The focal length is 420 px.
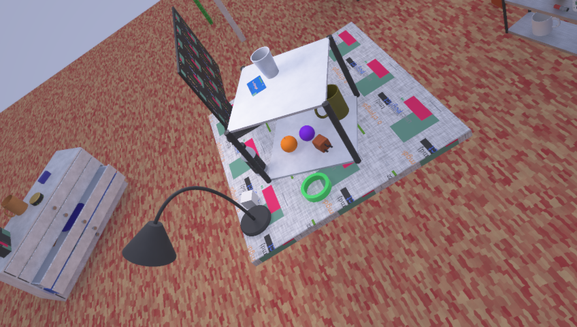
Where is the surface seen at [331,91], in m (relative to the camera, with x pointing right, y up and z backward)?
(0.154, 0.255, -1.480)

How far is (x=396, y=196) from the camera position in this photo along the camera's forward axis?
1.982m

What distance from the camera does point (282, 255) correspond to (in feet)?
6.838

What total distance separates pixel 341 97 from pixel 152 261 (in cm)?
80.4

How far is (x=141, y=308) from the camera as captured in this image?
2305 mm

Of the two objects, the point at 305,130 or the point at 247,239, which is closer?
the point at 247,239

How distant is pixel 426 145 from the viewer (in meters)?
1.257

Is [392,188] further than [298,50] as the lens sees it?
Yes

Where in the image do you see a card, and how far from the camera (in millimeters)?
(256, 86), 1368 millimeters

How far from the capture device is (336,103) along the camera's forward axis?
1.431 m

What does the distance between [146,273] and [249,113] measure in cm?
157.8

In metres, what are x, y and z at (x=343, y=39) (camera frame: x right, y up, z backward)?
(0.237, 0.529, -1.782)

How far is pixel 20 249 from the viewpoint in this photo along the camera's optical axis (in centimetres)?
242.1

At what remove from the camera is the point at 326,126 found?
4.914 feet

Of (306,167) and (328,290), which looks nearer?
(306,167)

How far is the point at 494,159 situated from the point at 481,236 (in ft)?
1.264

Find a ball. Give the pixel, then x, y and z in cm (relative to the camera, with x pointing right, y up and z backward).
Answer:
(307, 133), at (6.5, 10.6, -145.1)

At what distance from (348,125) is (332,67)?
0.364 meters

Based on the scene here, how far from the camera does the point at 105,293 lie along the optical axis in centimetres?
250.8

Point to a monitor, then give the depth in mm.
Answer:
(201, 73), 1526 mm

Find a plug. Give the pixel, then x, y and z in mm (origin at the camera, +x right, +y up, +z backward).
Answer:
(322,143), at (113, 67, -1396)
